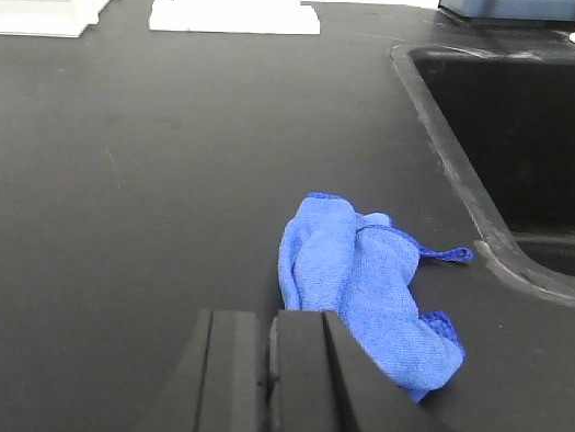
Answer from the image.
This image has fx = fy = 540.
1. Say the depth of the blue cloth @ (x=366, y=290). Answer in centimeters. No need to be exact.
27 centimeters
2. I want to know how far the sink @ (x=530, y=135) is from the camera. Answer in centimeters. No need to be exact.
74 centimeters
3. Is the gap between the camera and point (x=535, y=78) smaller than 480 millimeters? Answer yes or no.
no
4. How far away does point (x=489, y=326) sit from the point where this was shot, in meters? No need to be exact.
0.32 meters
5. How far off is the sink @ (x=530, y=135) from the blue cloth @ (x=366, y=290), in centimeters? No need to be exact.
57 centimeters
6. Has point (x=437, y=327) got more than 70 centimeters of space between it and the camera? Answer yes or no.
no
